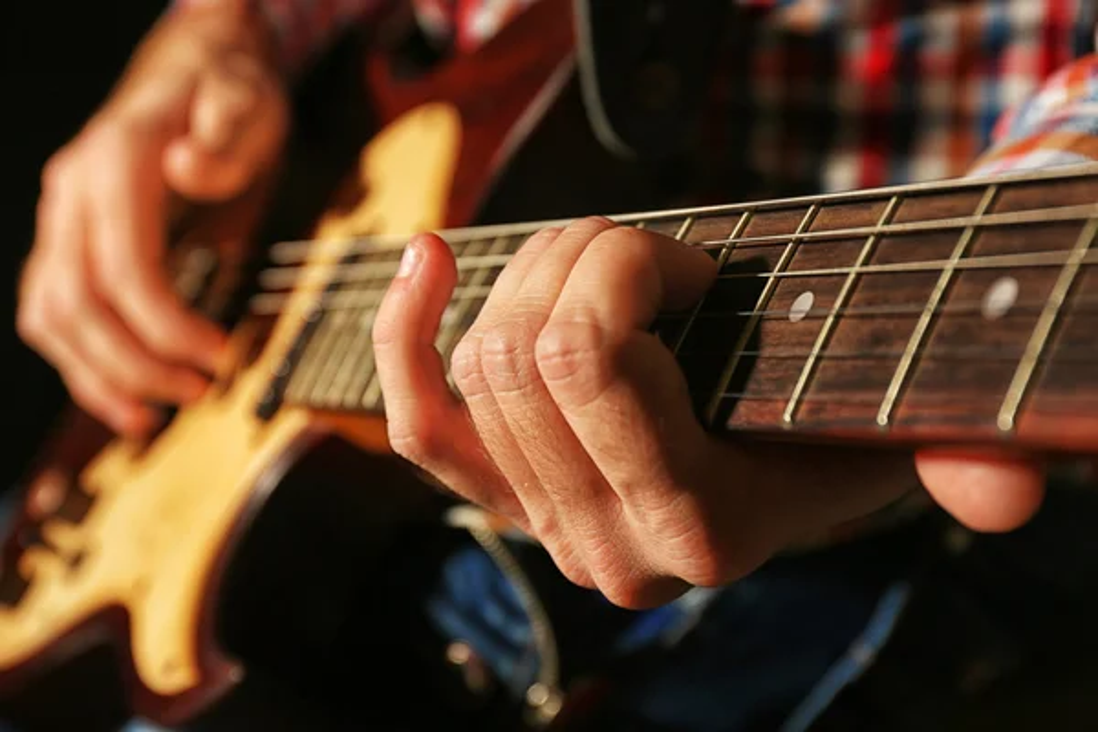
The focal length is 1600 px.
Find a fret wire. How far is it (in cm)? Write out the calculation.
Pixel: (930, 312)
Opposite edges: (877, 423), (992, 185)
Size in pixels = √((992 − 877)² + (423 − 185)²) = 264 px
Actual size ≈ 4.8 cm
Distance from the camera = focal length × actual size ÷ size in pixels = 1600 × 4.8 ÷ 264 = 29.1 cm
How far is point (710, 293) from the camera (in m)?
0.332
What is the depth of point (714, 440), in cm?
31.8
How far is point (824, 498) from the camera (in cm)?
33.8
